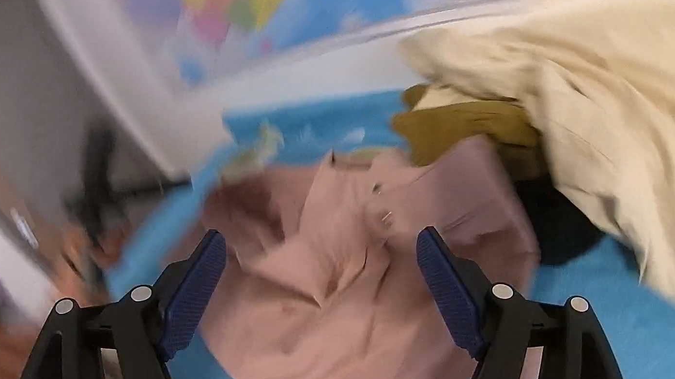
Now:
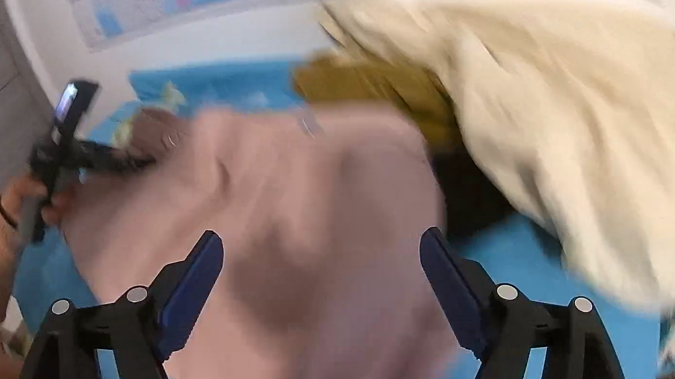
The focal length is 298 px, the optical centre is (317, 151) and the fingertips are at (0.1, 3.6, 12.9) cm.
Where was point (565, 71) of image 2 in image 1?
[635, 92]
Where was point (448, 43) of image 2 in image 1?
[527, 75]
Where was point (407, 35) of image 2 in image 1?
[489, 69]
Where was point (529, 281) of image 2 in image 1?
[607, 302]
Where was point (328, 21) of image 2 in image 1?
[413, 57]
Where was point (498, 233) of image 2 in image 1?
[589, 260]
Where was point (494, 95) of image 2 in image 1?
[572, 125]
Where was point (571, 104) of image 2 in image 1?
[641, 126]
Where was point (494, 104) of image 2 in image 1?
[573, 133]
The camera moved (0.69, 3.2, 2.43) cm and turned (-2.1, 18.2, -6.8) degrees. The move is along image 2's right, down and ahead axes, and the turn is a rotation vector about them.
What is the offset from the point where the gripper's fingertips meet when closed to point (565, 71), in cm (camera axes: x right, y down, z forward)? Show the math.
Same point in image 1: (635, 92)
Lens distortion: too large to triangulate
Depth ≈ 12.6 cm
Right of the camera ≈ 14.7 cm
Down from the camera ≈ -4.8 cm
From the fingertips = (right, down, depth) − fingertips = (14.7, -4.8, 12.6) − (0.1, 3.6, 12.9) = (14.6, -8.4, -0.3) cm
Between the fingers? no
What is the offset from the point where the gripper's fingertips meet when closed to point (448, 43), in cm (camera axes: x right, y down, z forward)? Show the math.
Same point in image 1: (527, 75)
Lens distortion: too large to triangulate
Depth ≈ 18.4 cm
Right of the camera ≈ 9.1 cm
Down from the camera ≈ -7.5 cm
From the fingertips = (right, down, depth) − fingertips = (9.1, -7.5, 18.4) − (0.1, 3.6, 12.9) = (9.0, -11.1, 5.5) cm
Between the fingers? no
